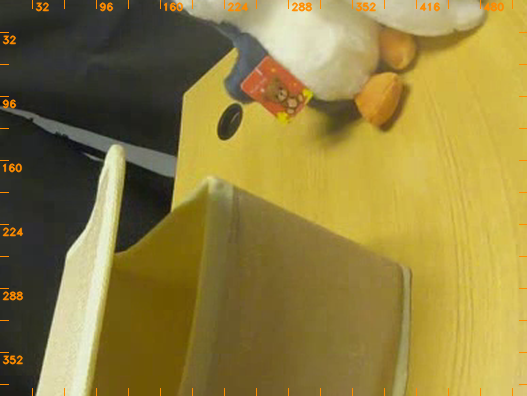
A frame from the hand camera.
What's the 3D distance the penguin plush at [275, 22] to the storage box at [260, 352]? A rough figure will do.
Approximately 27 cm
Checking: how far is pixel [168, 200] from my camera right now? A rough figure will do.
Approximately 105 cm
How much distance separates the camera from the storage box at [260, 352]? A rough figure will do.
Approximately 19 cm
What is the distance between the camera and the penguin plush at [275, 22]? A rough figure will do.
Approximately 33 cm
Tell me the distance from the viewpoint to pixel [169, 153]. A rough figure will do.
Approximately 110 cm
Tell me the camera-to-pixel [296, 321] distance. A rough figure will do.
Approximately 21 cm
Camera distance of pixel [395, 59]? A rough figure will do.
Approximately 36 cm
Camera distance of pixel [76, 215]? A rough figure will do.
Approximately 89 cm
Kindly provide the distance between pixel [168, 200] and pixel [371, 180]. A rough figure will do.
Approximately 74 cm
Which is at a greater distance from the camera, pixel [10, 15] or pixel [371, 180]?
Pixel [10, 15]
